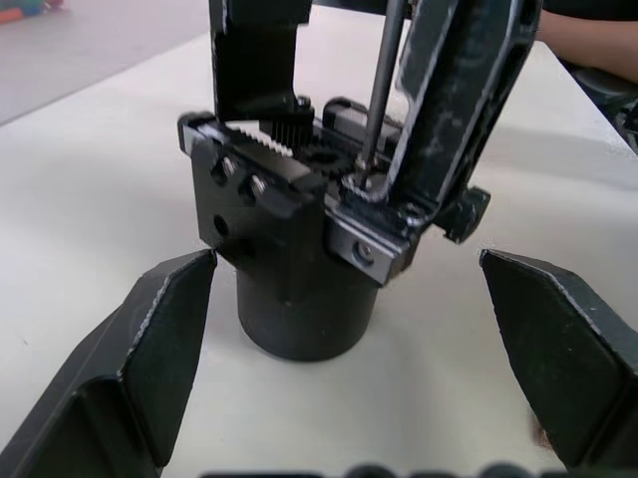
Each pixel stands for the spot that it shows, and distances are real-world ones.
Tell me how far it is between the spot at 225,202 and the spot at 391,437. About 3.1 inches.
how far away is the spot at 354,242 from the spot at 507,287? About 1.4 inches.
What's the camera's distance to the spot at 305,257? About 3.4 inches.
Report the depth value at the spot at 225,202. About 3.7 inches.
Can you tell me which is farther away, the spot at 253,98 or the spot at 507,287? The spot at 253,98.
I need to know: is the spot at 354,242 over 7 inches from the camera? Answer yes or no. No.
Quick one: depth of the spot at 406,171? About 3.3 inches.
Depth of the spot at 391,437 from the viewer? About 4.3 inches.
